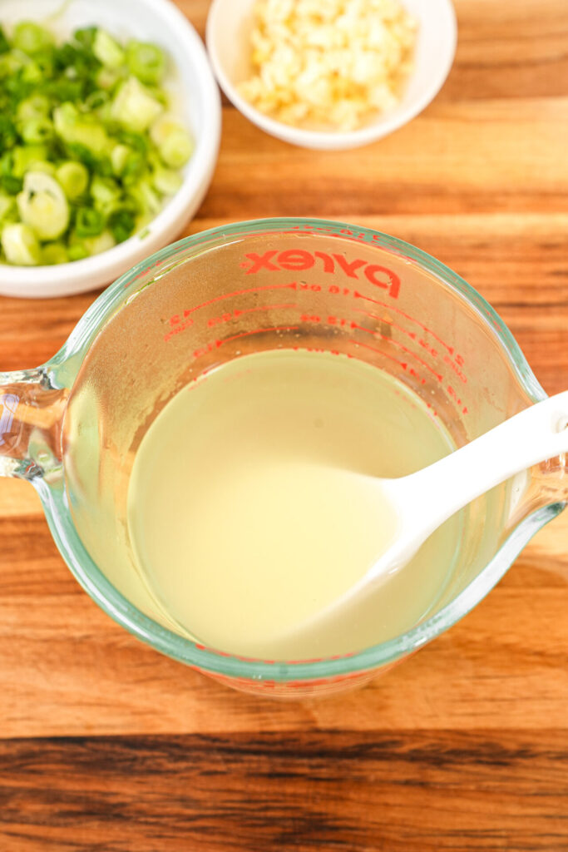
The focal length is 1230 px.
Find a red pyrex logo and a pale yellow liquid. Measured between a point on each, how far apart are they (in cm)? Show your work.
Red pyrex logo: pixel (322, 266), depth ≈ 29.2 cm
Pale yellow liquid: pixel (284, 503), depth ≈ 30.1 cm
Difference in the image plane ≈ 5.8 cm
Depth difference = 30.1 - 29.2 = 0.9 cm
Straight-line distance = √(difference in the image plane² + depth difference²) = √(5.8² + 0.9²) = 5.9 cm
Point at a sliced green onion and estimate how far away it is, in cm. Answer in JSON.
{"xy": [43, 205], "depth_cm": 34.7}
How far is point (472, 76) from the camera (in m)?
0.364
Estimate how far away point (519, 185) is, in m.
0.354
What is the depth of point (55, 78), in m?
0.368
